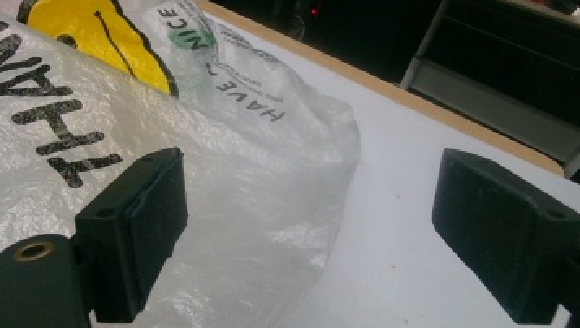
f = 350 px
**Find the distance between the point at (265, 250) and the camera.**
20.7 centimeters.

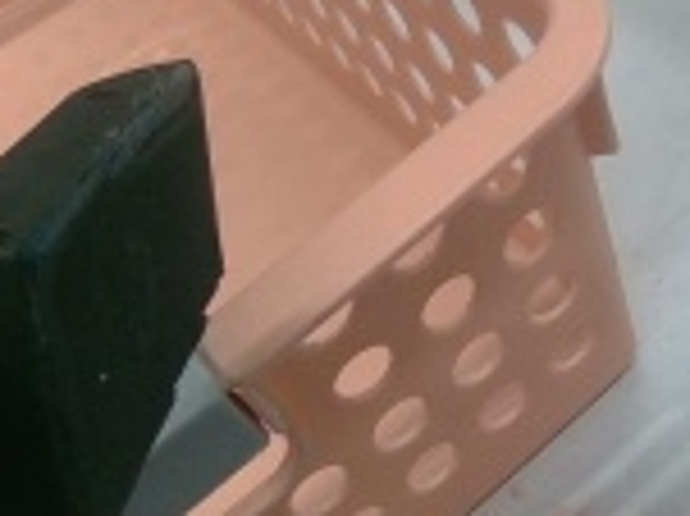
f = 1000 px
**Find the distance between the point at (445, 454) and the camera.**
16.0 centimeters.

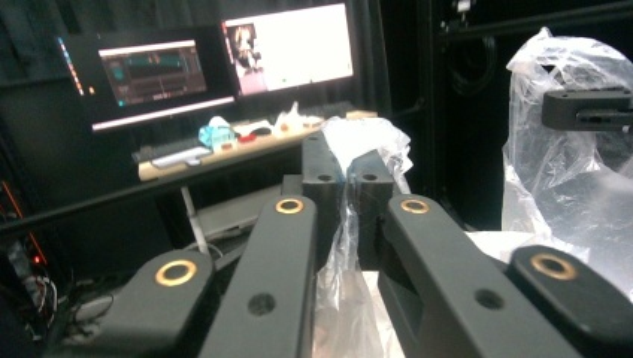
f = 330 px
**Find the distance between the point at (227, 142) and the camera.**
128.5 centimeters.

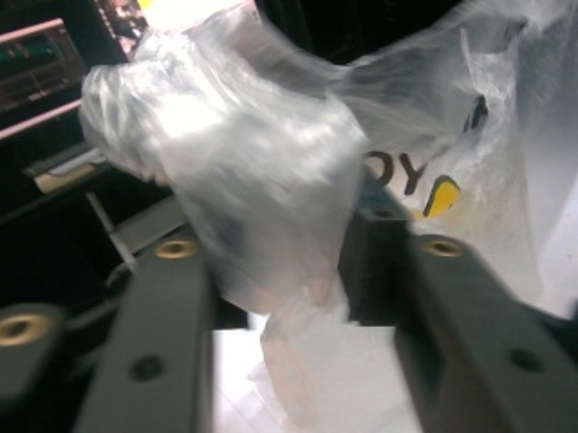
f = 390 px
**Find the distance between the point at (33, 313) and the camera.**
6.4 centimeters.

